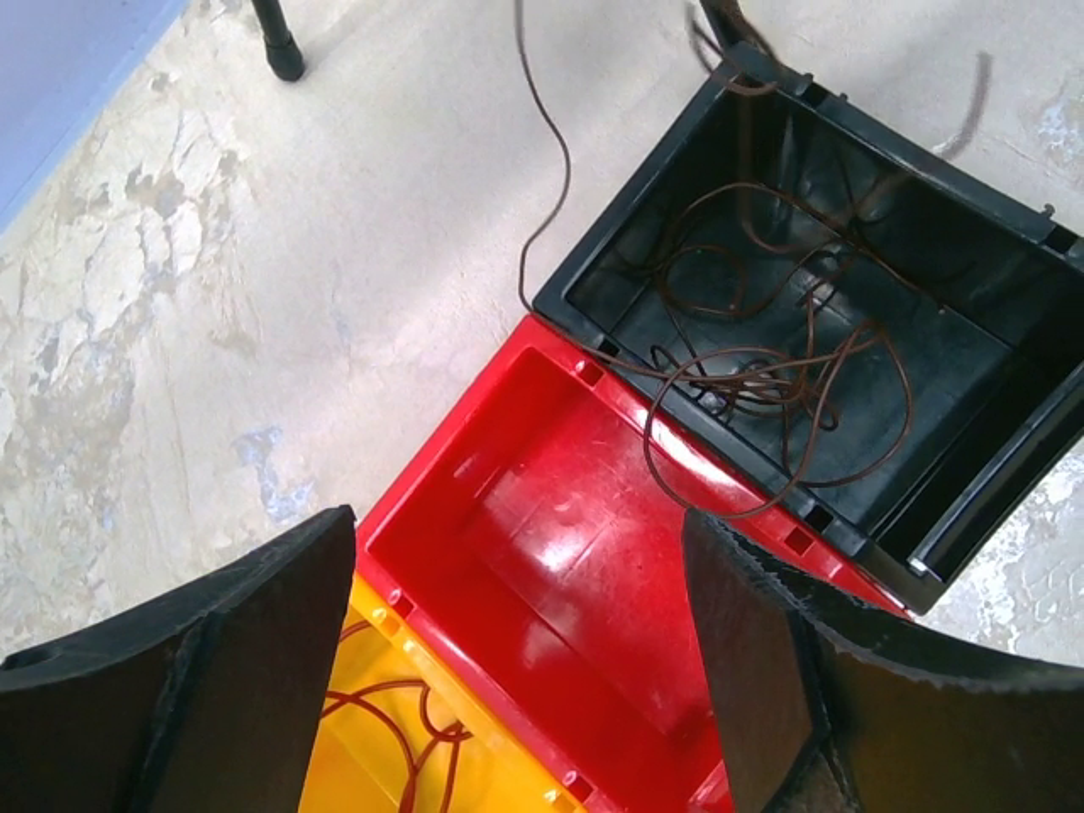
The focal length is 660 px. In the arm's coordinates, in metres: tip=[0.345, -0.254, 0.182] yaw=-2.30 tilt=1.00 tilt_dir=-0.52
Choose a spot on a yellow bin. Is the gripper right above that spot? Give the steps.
Yellow bin: at (409, 652)
Going straight down, the gripper lands at: (638, 508)
Offset right in the image ≈ -0.074 m
Offset up in the image ≈ -0.053 m
Image right, in the arm's axes = (cos(yaw), sin(yaw)) = (cos(-2.30), sin(-2.30)) = (-0.666, -0.746)
Image up, in the arm's axes = (-sin(yaw), cos(yaw)) = (0.746, -0.666)
Move = offset right × image right + offset up × image up = -0.074 × (-0.666, -0.746) + (-0.053) × (0.746, -0.666) = (0.010, 0.091) m
Goal = tip + move = (0.345, -0.254) + (0.010, 0.091) = (0.355, -0.163) m
Distance to move = √(0.010² + 0.091²) = 0.092 m
Lined up (within 0.02 m)? 0.092 ≥ 0.02, so no
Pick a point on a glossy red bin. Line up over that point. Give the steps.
Glossy red bin: at (561, 559)
Going straight down, the gripper lands at: (638, 508)
Offset right in the image ≈ -0.036 m
Offset up in the image ≈ -0.024 m
Image right, in the arm's axes = (cos(yaw), sin(yaw)) = (cos(-2.30), sin(-2.30)) = (-0.666, -0.746)
Image up, in the arm's axes = (-sin(yaw), cos(yaw)) = (0.746, -0.666)
Move = offset right × image right + offset up × image up = -0.036 × (-0.666, -0.746) + (-0.024) × (0.746, -0.666) = (0.006, 0.043) m
Goal = tip + move = (0.345, -0.254) + (0.006, 0.043) = (0.351, -0.211) m
Distance to move = √(0.006² + 0.043²) = 0.043 m
Lined up before the move (within 0.02 m)? 0.043 ≥ 0.02, so no
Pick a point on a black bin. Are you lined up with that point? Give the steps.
Black bin: at (964, 287)
Going straight down, the gripper lands at: (638, 508)
Offset right in the image ≈ 0.132 m
Offset up in the image ≈ 0.087 m
Image right, in the arm's axes = (cos(yaw), sin(yaw)) = (cos(-2.30), sin(-2.30)) = (-0.666, -0.746)
Image up, in the arm's axes = (-sin(yaw), cos(yaw)) = (0.746, -0.666)
Move = offset right × image right + offset up × image up = 0.132 × (-0.666, -0.746) + 0.087 × (0.746, -0.666) = (-0.023, -0.156) m
Goal = tip + move = (0.345, -0.254) + (-0.023, -0.156) = (0.322, -0.410) m
Distance to move = √((-0.023)² + (-0.156)²) = 0.158 m
Lined up (within 0.02 m)? 0.158 ≥ 0.02, so no
